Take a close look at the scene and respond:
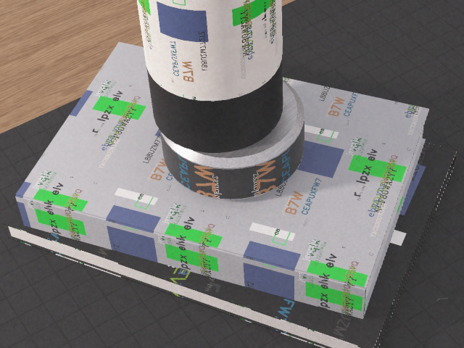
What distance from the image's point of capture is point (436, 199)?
65.0 cm

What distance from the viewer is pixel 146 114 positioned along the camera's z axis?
2.152 ft

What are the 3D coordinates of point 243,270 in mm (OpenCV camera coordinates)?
(7, 54, 585)

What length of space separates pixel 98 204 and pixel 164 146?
0.169ft

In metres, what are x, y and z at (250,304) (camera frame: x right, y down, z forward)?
(0.010, 0.074, 0.587)

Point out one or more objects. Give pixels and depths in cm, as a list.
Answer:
- book (238, 241): 58.3 cm

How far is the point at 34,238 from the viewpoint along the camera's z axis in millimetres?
637

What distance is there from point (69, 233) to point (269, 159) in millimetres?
132

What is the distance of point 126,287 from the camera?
2.024 feet

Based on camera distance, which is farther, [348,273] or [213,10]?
[348,273]

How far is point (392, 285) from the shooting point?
59.2cm

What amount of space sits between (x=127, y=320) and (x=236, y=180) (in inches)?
4.08

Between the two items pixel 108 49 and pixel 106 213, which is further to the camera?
pixel 108 49

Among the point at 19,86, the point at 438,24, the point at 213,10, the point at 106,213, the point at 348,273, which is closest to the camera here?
the point at 213,10

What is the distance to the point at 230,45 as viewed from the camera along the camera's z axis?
1.725 ft

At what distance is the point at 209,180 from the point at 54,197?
0.096 meters

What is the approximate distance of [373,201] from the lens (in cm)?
59.8

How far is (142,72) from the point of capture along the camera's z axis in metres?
0.683
